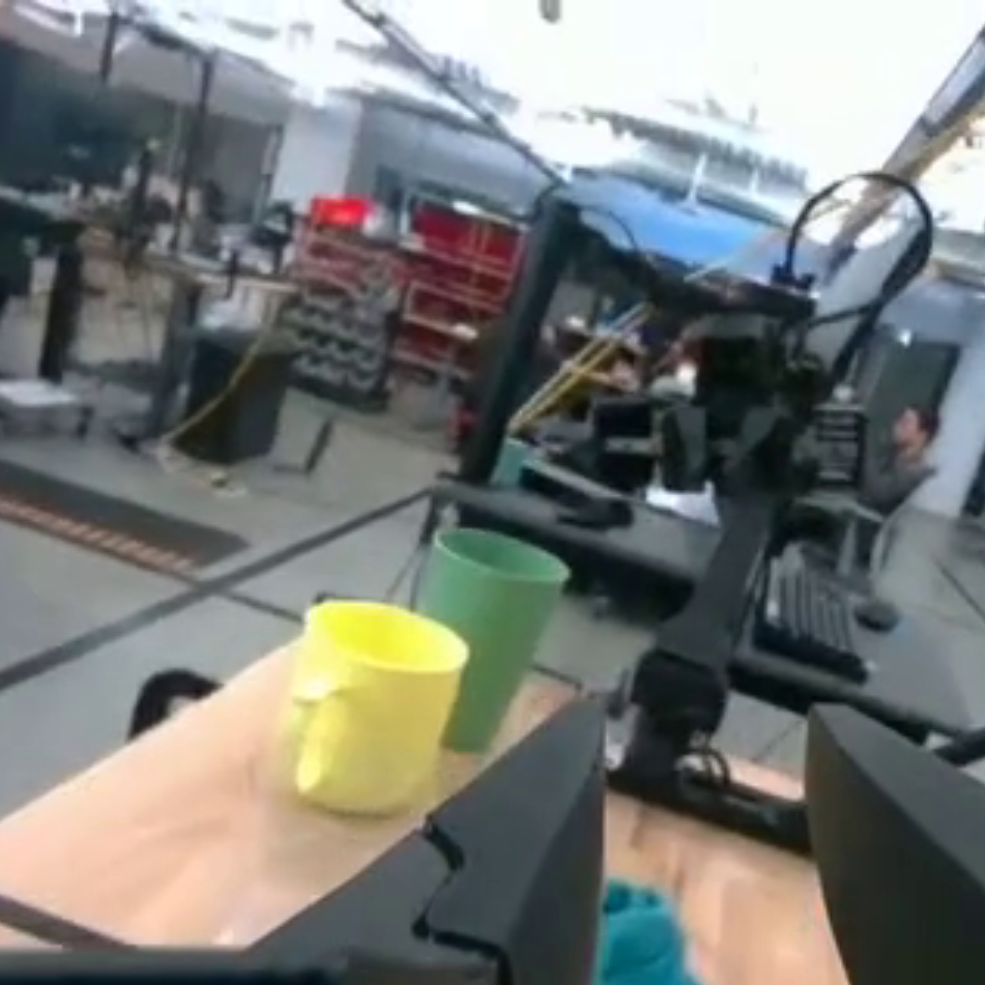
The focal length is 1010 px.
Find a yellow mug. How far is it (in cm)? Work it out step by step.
Position in the image: (377, 669)
Edge pixels: (341, 808), (394, 607)
Size in the image = sqrt((394 - 341)**2 + (808 - 607)**2) = 208 px
Physical size ~ 11.0 cm
Depth = focal length * physical size / size in the image = 1010 * 11.0 / 208 = 53.4 cm
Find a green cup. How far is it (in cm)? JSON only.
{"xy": [489, 591], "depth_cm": 62.2}
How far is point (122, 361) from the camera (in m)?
4.025
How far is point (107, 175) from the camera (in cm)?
410.7
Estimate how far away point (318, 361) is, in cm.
460.3
